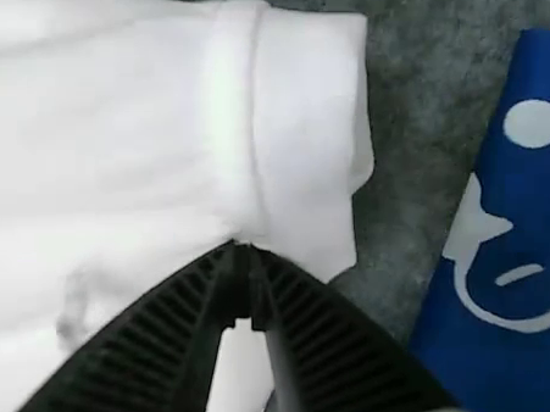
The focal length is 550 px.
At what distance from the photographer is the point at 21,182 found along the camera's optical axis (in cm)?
12.9

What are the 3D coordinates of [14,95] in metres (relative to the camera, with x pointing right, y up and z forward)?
(-0.057, 0.024, 0.122)

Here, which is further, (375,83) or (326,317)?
(375,83)

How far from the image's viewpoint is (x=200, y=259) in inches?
4.86

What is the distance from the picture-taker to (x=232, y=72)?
0.391ft

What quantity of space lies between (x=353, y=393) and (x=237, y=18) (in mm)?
78

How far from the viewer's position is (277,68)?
0.390ft

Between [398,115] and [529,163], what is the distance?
0.100 feet

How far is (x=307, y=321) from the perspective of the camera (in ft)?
0.344

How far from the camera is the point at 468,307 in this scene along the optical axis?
0.130 metres

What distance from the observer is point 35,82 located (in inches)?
4.75

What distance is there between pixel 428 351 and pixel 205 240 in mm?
62

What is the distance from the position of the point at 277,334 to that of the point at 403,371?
25mm

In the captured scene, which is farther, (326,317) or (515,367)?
(515,367)

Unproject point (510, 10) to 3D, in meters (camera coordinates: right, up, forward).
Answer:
(0.051, 0.043, 0.119)

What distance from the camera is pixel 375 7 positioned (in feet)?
0.393

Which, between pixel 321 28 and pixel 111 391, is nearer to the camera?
pixel 111 391

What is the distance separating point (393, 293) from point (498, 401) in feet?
0.118

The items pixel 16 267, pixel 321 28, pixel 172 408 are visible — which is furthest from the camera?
pixel 16 267

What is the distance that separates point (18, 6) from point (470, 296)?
0.389ft

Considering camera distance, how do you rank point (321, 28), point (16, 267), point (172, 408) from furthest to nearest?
point (16, 267), point (321, 28), point (172, 408)

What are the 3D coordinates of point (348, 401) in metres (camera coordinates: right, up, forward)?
(0.011, -0.031, 0.088)

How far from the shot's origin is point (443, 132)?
0.130 meters
